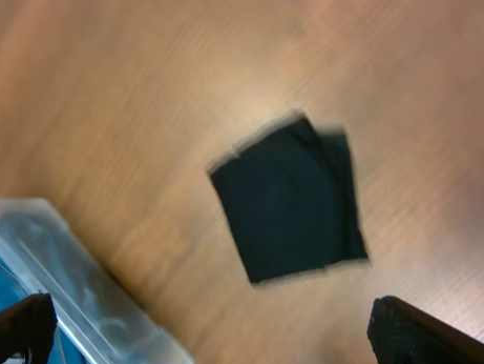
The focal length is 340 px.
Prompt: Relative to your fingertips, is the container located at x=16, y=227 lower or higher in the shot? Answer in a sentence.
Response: In the shot, the container located at x=16, y=227 appears higher than the fingertips.

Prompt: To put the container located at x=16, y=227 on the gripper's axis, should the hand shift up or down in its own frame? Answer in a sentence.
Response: To aim directly at the container located at x=16, y=227, the end effector must shift, in its own frame, down.

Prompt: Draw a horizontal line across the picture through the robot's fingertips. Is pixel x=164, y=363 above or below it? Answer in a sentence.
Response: In the picture, pixel x=164, y=363 is below the robot's fingertips.

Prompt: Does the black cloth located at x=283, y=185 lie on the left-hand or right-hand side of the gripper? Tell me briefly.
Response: Hmm, right.

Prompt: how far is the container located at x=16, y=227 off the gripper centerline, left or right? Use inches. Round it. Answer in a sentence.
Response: That's 10 in left.

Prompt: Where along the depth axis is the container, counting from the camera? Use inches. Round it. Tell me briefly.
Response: 17 in.

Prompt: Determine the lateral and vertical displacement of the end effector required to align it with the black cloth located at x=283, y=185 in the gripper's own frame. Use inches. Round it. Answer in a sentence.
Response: The gripper should go 3 in right and 4 in down.

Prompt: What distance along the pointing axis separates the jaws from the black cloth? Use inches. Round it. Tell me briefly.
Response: Roughly 11 in ahead of the tips.

